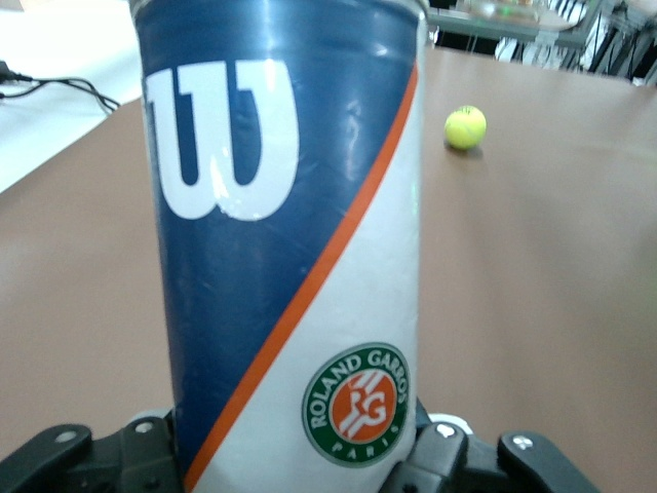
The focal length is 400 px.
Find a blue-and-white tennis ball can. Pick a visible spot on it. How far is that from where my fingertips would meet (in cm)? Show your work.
Where the fingertips would meet: at (306, 401), depth ≈ 16.4 cm
Blue-and-white tennis ball can: at (282, 248), depth ≈ 7.7 cm
Ahead = object depth - fingertip depth = 7.7 - 16.4 = -8.7 cm
Right of the fingertips ≈ 0.1 cm
Down from the fingertips ≈ -6.3 cm
Distance = √(ahead² + right² + down²) = √((-8.7)² + 0.1² + (-6.3)²) = 10.7 cm
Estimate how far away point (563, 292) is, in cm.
45.1
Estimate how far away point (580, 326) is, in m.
0.415
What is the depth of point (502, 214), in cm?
55.7
